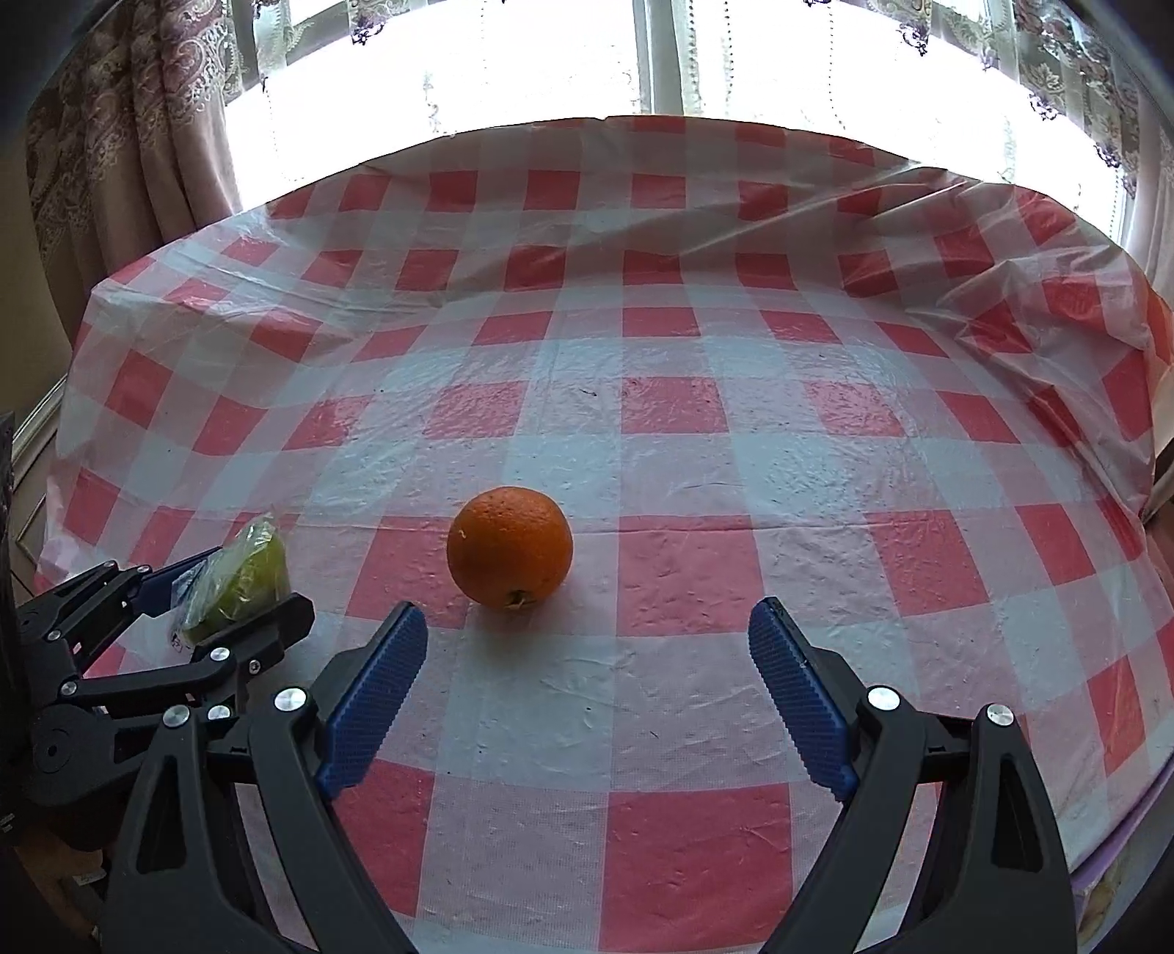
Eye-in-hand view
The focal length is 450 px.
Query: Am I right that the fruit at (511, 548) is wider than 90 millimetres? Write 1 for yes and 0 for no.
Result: 0
